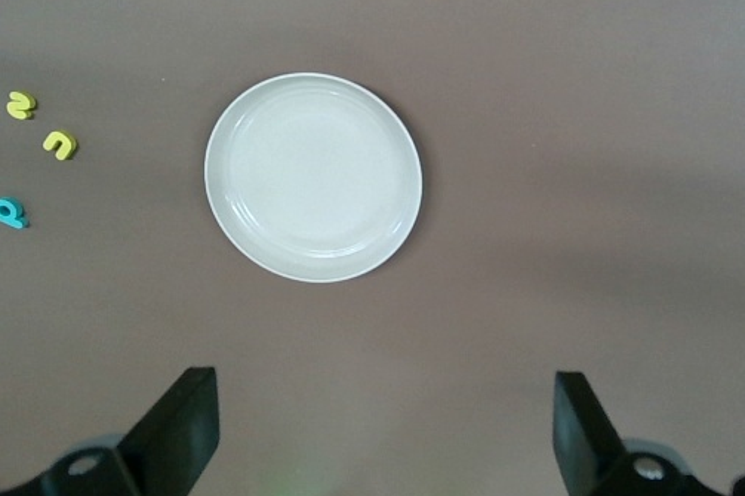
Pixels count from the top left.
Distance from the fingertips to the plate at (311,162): 39.1 centimetres.
